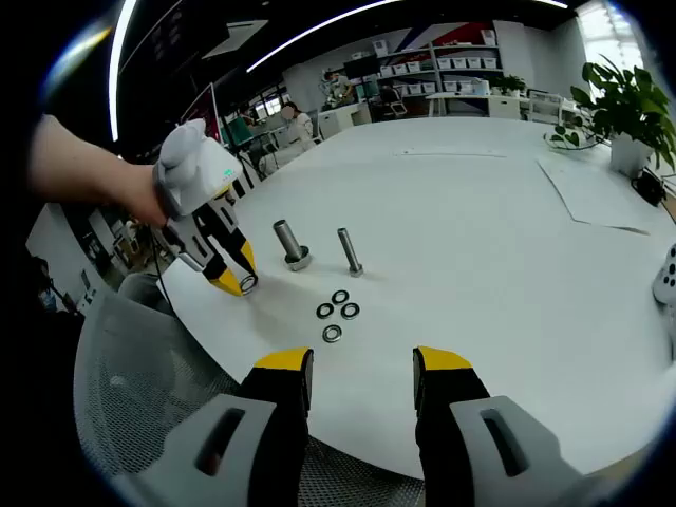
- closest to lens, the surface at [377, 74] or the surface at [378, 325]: surface at [378, 325]
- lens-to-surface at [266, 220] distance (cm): 45
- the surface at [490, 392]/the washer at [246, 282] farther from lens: washer at [246, 282]
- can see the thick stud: YES
